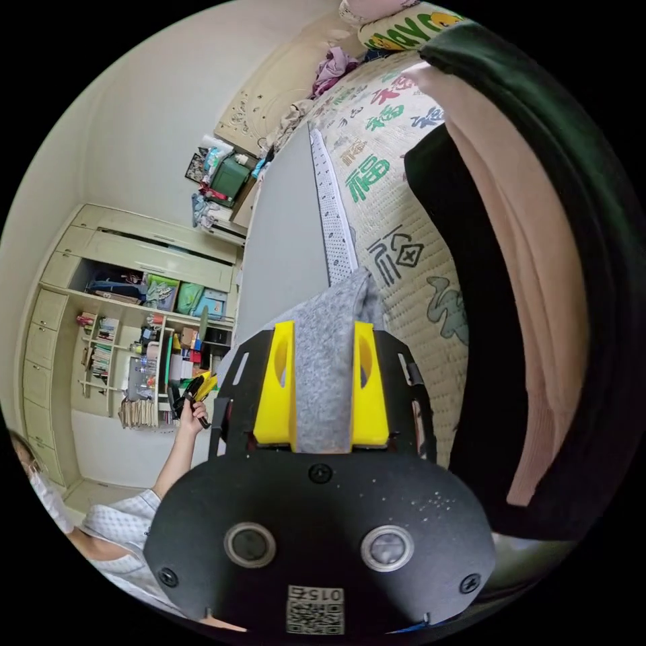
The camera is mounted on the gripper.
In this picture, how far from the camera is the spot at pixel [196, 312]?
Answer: 199.1 centimetres.
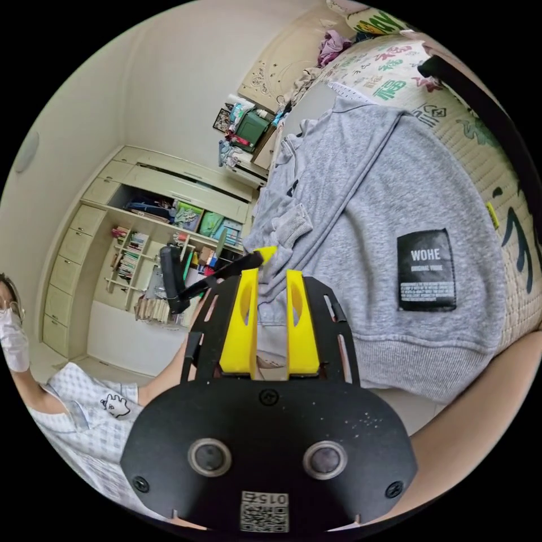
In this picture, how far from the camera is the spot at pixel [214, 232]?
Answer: 219.8 centimetres.
